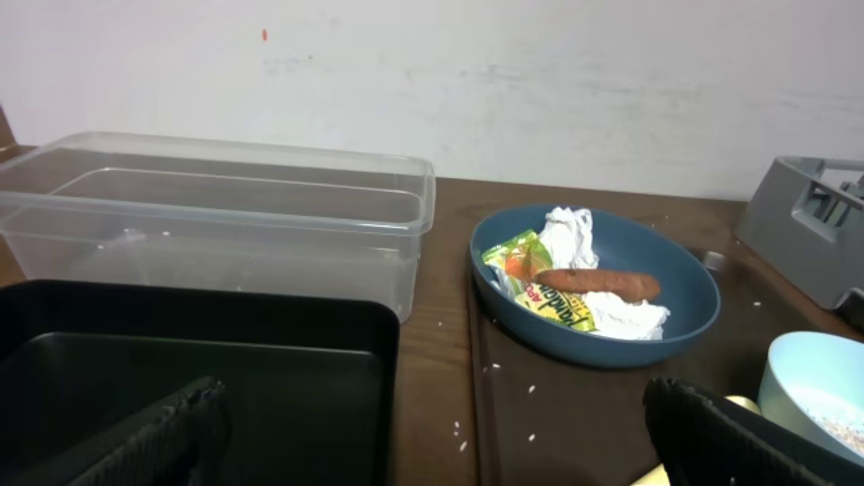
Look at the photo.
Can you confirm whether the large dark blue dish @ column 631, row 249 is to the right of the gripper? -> yes
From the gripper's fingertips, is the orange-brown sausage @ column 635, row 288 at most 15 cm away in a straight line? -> no
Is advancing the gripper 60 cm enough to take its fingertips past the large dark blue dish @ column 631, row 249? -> yes
